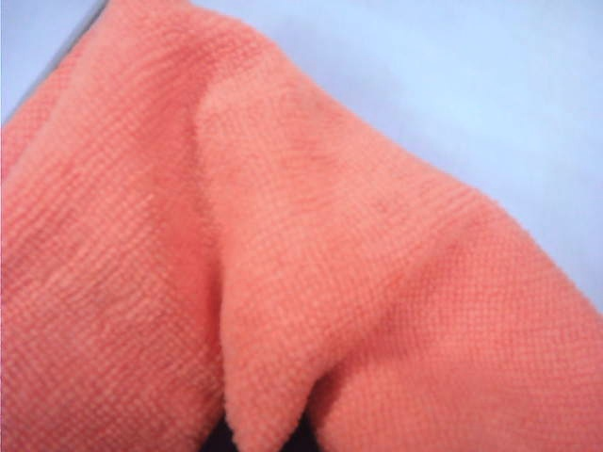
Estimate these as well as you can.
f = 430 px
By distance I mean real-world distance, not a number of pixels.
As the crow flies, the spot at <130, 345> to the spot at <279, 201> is 4.5cm.
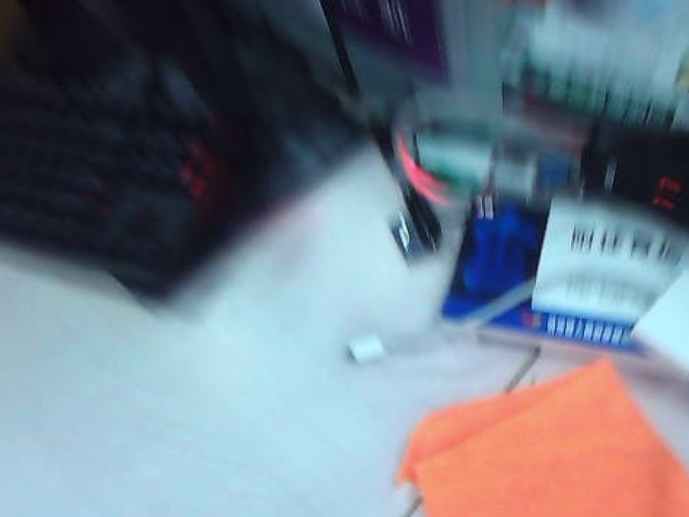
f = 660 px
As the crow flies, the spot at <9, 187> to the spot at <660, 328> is 46.6cm.
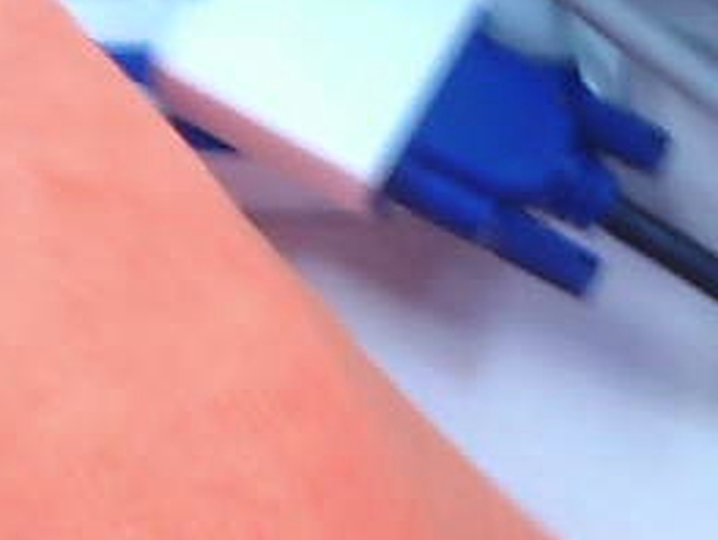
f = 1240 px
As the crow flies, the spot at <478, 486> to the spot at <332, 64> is 7.1cm.
